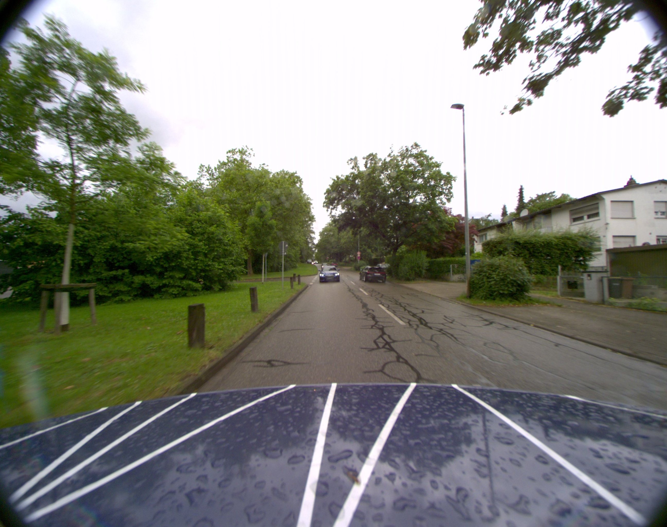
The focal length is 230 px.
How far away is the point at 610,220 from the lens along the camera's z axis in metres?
16.8

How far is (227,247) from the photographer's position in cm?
1621

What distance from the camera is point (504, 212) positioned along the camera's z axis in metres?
70.0

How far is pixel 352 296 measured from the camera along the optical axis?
39.7 feet

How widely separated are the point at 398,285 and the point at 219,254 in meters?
13.2

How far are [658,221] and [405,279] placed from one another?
59.6 ft

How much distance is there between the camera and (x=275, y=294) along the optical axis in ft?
41.5

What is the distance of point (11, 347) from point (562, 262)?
2155 centimetres

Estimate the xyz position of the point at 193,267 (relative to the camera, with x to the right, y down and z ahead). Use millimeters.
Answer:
(-7563, 53, 12497)

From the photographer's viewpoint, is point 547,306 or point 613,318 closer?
point 613,318

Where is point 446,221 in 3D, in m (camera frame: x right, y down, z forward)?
(9.19, -3.67, 19.28)

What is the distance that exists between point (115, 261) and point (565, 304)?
20.3 metres

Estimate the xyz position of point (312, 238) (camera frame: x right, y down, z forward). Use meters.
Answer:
(-7.58, -9.39, 78.93)

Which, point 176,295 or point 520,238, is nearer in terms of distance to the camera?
point 176,295

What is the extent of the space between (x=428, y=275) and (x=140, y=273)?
22170 mm

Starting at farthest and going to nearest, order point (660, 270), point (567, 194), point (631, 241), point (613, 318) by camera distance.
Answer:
1. point (567, 194)
2. point (631, 241)
3. point (660, 270)
4. point (613, 318)

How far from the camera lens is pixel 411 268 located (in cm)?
1991

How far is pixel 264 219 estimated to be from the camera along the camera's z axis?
61.3 ft

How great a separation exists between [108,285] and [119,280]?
1.72 metres

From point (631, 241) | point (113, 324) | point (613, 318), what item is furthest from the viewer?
point (631, 241)

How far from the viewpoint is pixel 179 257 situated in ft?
37.3

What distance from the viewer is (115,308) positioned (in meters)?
9.72

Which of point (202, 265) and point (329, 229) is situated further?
point (329, 229)
